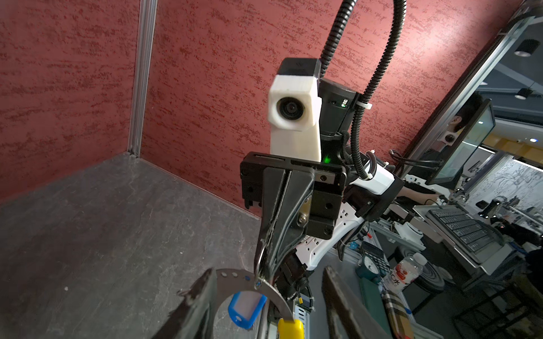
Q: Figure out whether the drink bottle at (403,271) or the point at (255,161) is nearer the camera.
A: The point at (255,161).
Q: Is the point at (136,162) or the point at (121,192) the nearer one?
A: The point at (121,192).
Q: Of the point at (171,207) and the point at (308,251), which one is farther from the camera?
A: The point at (171,207).
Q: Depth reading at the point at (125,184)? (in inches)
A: 26.6 inches.
